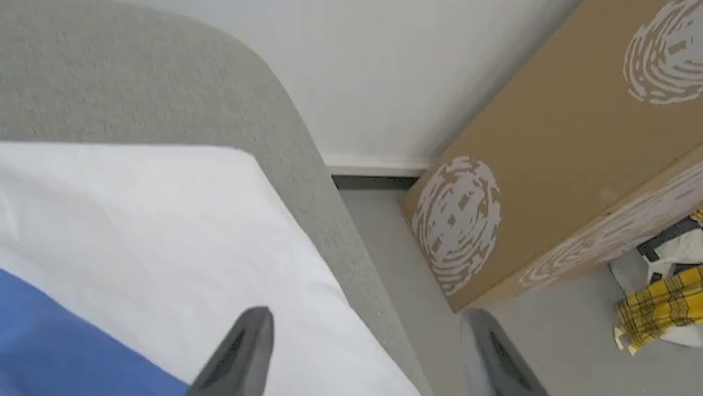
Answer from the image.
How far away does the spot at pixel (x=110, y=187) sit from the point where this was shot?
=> 24.8 centimeters.
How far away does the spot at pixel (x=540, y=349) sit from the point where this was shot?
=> 88.4 centimeters.
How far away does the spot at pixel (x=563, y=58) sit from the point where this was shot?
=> 65.1 centimeters.
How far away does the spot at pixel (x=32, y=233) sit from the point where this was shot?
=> 20.7 centimeters.
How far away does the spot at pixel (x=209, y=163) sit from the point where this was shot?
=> 28.9 centimeters.
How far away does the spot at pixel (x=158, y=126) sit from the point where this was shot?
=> 29.3 centimeters.
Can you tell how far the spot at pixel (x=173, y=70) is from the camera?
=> 33.0 centimeters.
